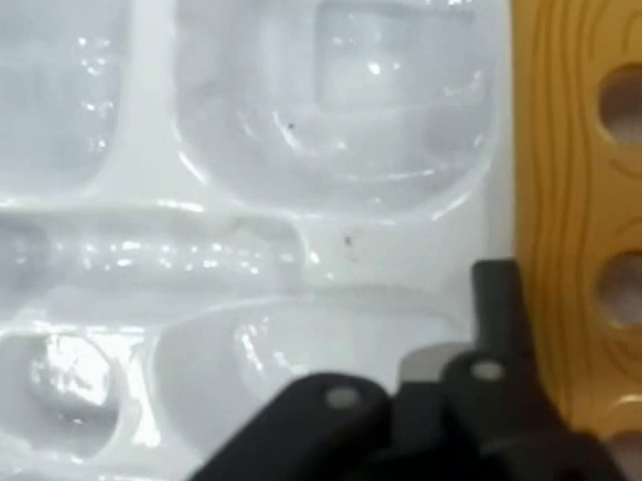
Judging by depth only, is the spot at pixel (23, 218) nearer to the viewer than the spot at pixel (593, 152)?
No

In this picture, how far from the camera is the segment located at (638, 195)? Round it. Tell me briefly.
Depth: 0.15 m.

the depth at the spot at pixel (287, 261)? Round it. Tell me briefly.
Close to 0.18 m.

